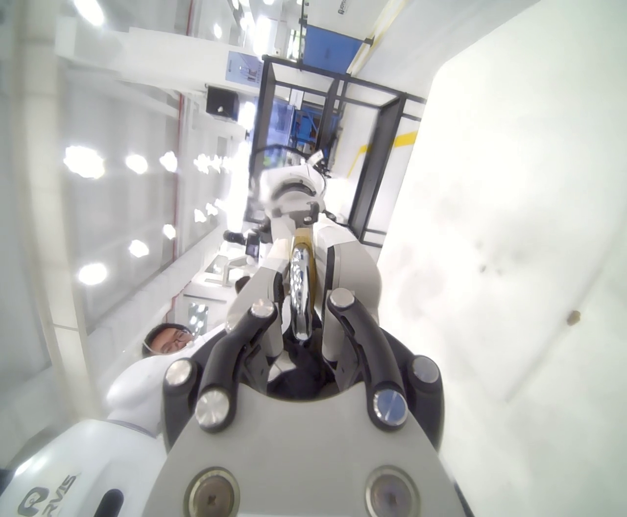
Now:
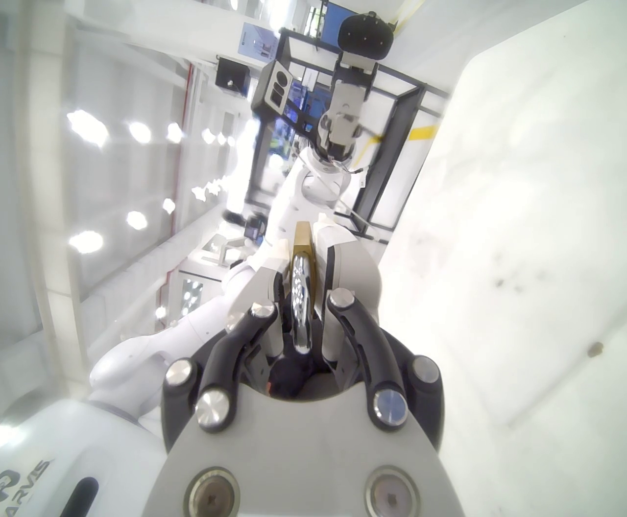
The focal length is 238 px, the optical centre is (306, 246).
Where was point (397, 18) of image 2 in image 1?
[373, 33]
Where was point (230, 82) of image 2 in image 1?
[220, 108]
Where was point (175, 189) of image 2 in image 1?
[174, 215]
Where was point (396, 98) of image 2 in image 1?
[378, 108]
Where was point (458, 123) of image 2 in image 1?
[433, 127]
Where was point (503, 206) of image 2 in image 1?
[479, 198]
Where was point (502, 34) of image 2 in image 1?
[474, 37]
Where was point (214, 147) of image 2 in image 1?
[209, 171]
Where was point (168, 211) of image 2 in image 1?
[169, 237]
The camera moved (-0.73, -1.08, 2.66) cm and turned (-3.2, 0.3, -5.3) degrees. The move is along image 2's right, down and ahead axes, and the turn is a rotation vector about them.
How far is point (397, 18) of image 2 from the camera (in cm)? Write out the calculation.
Same point in image 1: (373, 33)
Lens distortion: too large to triangulate
Depth by eye: about 277.4 cm
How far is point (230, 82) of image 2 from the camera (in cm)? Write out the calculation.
Same point in image 1: (220, 108)
Lens distortion: small
With the camera's turn undone = (220, 108) rotated by (3.2, -0.3, 5.3) degrees = (230, 82)
Disparity in x = 230 - 230 = 0 px, too small to triangulate
Depth by eye: about 357.5 cm
